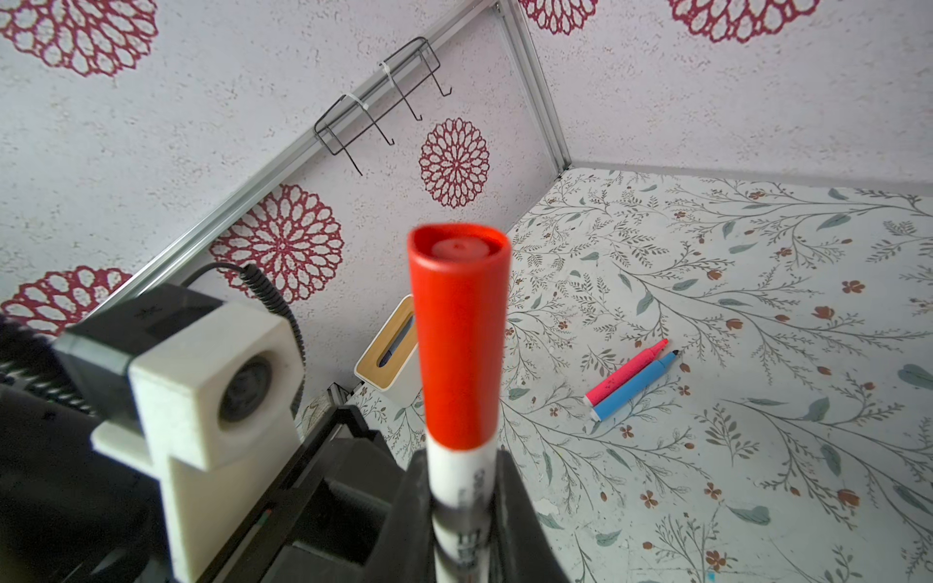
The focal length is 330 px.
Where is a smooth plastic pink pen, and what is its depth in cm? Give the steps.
Position in the image: (620, 377)
Edge pixels: (589, 400), (668, 340)
Size in the image = sqrt((668 - 589)^2 + (400 - 340)^2) = 99 px
Actual size ≈ 11.8 cm
Depth = focal length * actual size / size in the image = 330 * 11.8 / 99 = 39.3 cm
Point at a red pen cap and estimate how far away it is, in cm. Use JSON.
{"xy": [458, 361], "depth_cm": 5.0}
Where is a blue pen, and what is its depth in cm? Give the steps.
Position in the image: (656, 369)
Edge pixels: (593, 418), (678, 352)
Size in the image = sqrt((678 - 593)^2 + (418 - 352)^2) = 108 px
Actual size ≈ 12.3 cm
Depth = focal length * actual size / size in the image = 330 * 12.3 / 108 = 37.6 cm
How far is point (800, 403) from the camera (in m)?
0.304
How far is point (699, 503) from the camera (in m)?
0.298
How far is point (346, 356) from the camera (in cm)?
70.9
